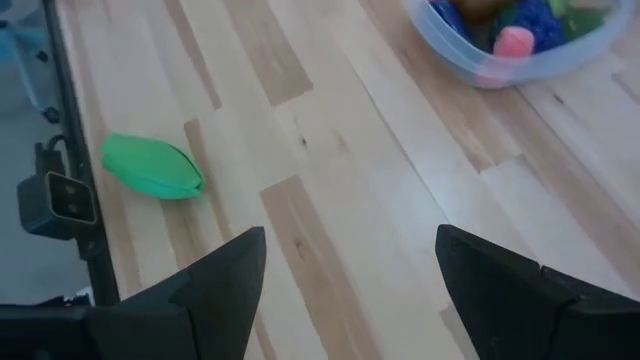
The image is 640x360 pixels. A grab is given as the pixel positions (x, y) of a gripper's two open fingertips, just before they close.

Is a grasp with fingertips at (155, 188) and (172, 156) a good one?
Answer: No

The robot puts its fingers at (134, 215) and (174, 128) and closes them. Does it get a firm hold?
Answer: Yes

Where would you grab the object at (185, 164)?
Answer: [[148, 208], [179, 138]]

